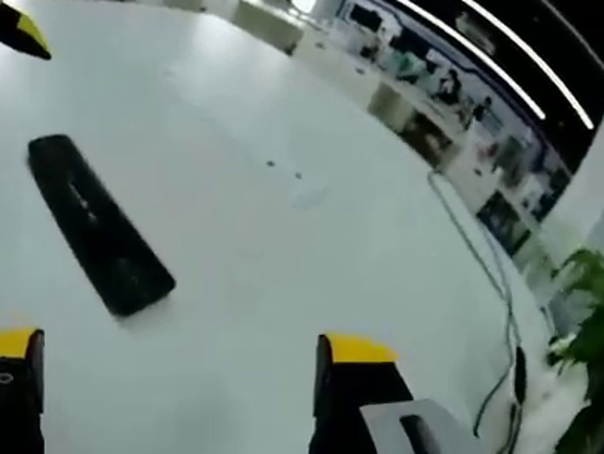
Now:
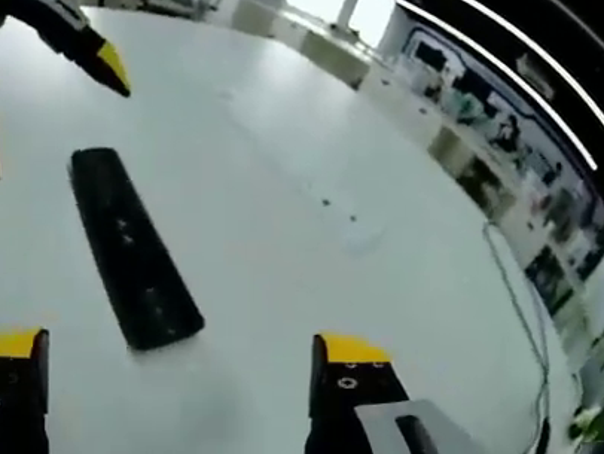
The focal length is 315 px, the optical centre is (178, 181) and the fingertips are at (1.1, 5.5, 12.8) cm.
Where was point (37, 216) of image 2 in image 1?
[3, 206]
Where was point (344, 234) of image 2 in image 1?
[291, 193]
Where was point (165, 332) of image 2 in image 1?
[141, 296]
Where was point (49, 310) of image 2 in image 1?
[29, 297]
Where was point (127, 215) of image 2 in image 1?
[88, 195]
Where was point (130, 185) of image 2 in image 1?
[87, 167]
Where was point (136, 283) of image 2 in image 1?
[107, 254]
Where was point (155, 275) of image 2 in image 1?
[124, 246]
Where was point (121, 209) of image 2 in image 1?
[82, 190]
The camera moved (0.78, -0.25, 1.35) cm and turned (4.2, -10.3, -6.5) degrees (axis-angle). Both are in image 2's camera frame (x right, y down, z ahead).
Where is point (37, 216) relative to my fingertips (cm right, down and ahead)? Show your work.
Match in image 1: (3, 206)
Lens distortion: too large to triangulate
Estimated depth ≈ 18.9 cm
Right of the camera ≈ -9.1 cm
Down from the camera ≈ 2.2 cm
Offset = (right, down, depth) - fingertips = (-9.1, 2.2, 18.9) - (1.1, 5.5, 12.8) = (-10.2, -3.3, 6.1) cm
Would the fingertips close on that exact spot? no
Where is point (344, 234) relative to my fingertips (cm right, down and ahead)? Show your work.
Match in image 1: (291, 193)
Lens distortion: too large to triangulate
Estimated depth ≈ 26.2 cm
Right of the camera ≈ 15.5 cm
Down from the camera ≈ 4.9 cm
Offset = (right, down, depth) - fingertips = (15.5, 4.9, 26.2) - (1.1, 5.5, 12.8) = (14.4, -0.6, 13.4) cm
Would the fingertips close on that exact spot? no
